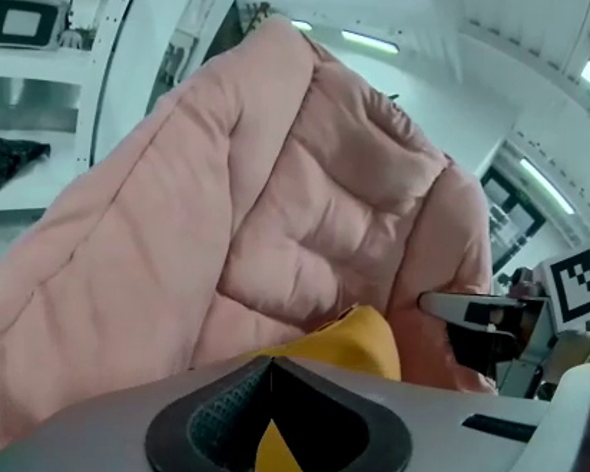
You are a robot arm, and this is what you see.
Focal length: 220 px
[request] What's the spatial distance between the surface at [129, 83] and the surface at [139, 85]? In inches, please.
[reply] 1.8 in
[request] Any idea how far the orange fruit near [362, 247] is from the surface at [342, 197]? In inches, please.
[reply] no orange fruit visible
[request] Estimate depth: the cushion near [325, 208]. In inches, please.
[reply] 15.9 in
